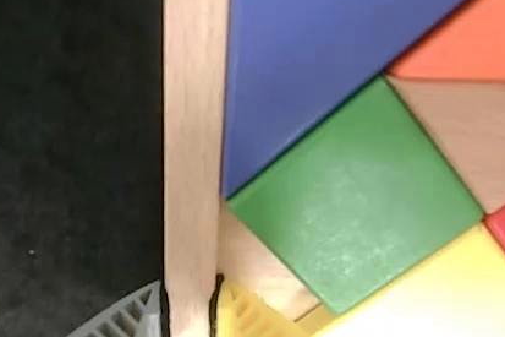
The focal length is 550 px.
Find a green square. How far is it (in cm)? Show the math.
Pixel: (352, 202)
Edge pixels: (286, 264), (433, 146)
Size in the image = sqrt((433 - 286)**2 + (264 - 146)**2) = 189 px
Real size ~ 3.4 cm
Depth = focal length * real size / size in the image = 550 * 3.4 / 189 = 9.9 cm
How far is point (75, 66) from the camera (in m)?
0.094
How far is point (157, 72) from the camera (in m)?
0.096
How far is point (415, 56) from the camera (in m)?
0.093
